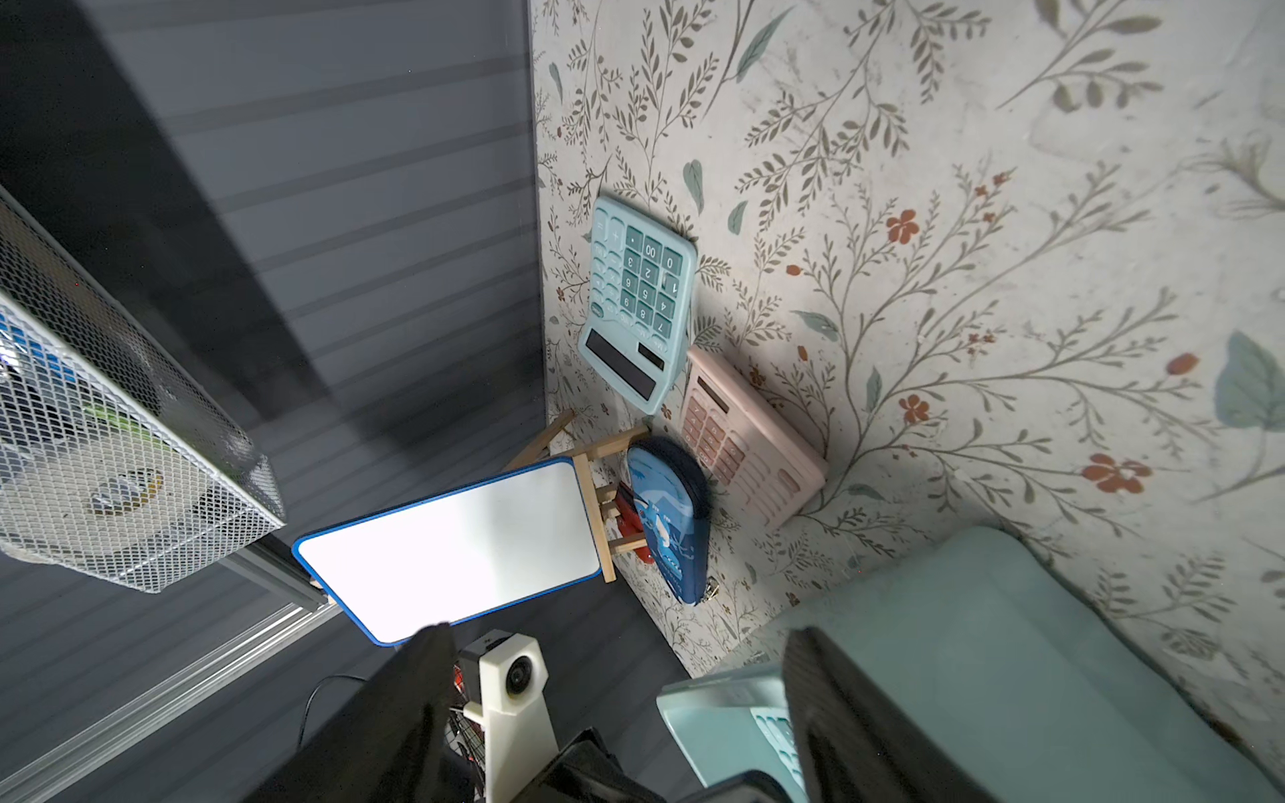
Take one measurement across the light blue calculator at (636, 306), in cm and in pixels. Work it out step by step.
Actual size ≈ 15.1 cm
Endpoints: (625, 398), (648, 217)
Size in pixels = √((648 − 625)² + (398 − 217)²) = 182 px
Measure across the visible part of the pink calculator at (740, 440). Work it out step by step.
Actual size ≈ 11.9 cm
Endpoints: (687, 387), (803, 504)
Size in pixels = √((803 − 687)² + (504 − 387)²) = 165 px
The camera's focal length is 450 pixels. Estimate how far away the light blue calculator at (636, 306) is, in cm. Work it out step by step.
Distance = focal length × actual size / size in pixels = 450 × 15.1 / 182 = 37.3 cm
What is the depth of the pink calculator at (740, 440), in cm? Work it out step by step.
Distance = focal length × actual size / size in pixels = 450 × 11.9 / 165 = 32.5 cm
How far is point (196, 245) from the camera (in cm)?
35.8
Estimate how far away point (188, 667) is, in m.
0.697
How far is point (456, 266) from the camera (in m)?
0.517
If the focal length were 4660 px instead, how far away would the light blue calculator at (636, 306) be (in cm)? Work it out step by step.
Distance = focal length × actual size / size in pixels = 4660 × 15.1 / 182 = 386.6 cm
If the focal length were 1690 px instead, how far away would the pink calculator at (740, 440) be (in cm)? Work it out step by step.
Distance = focal length × actual size / size in pixels = 1690 × 11.9 / 165 = 121.9 cm
